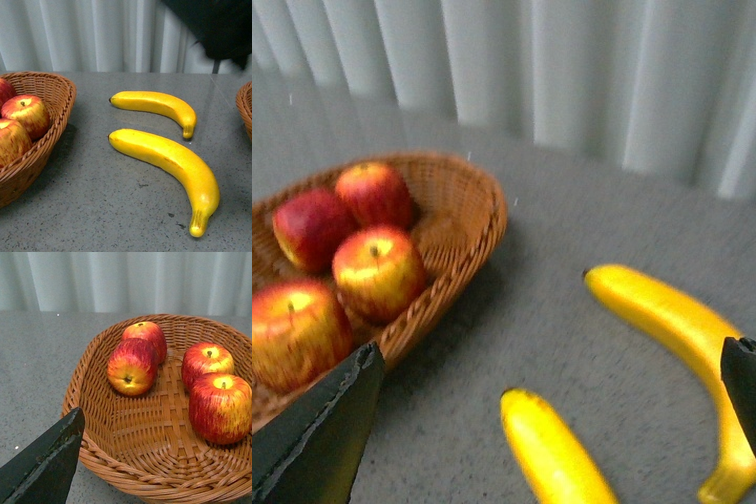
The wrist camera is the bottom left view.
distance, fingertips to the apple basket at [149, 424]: 7.7 inches.
